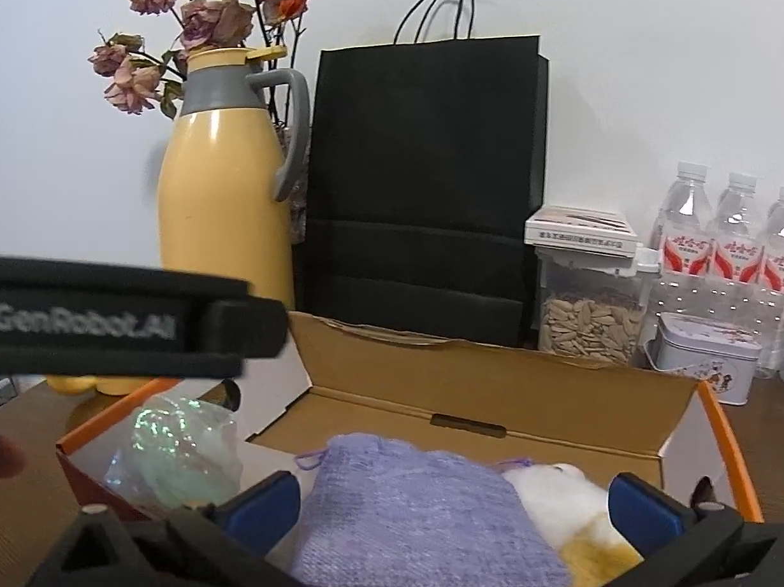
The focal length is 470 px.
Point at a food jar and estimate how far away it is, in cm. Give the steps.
Position in the image: (591, 297)
Endpoints: (540, 306), (646, 304)
Size in the image = sqrt((646 - 540)^2 + (306 - 304)^2) = 106 px
True size ≈ 10.2 cm
Depth = focal length * true size / size in the image = 470 * 10.2 / 106 = 45.2 cm
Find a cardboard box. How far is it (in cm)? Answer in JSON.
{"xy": [481, 403], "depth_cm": 35.1}
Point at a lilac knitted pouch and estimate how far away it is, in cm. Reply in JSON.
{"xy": [392, 521], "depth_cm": 18.1}
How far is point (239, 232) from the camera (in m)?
0.386
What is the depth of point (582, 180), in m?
0.509
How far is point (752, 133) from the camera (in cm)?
42.1
